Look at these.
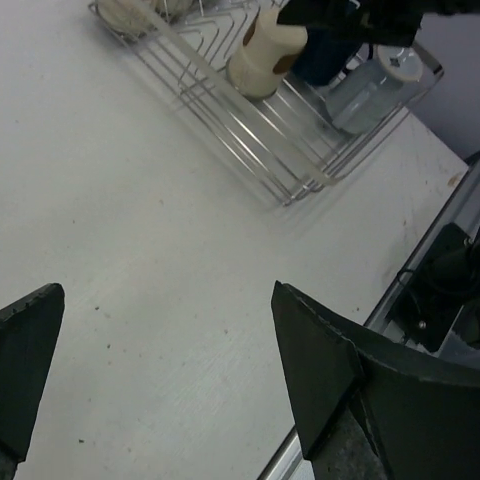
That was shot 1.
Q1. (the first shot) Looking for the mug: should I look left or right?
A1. Right.

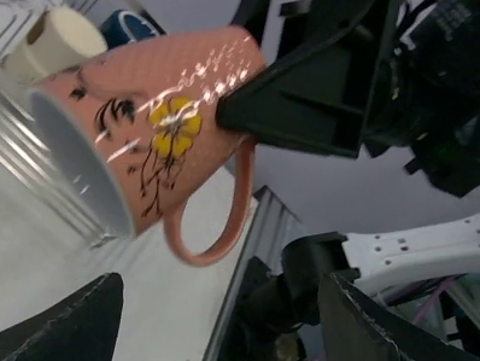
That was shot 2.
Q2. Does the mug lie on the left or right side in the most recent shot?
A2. Left.

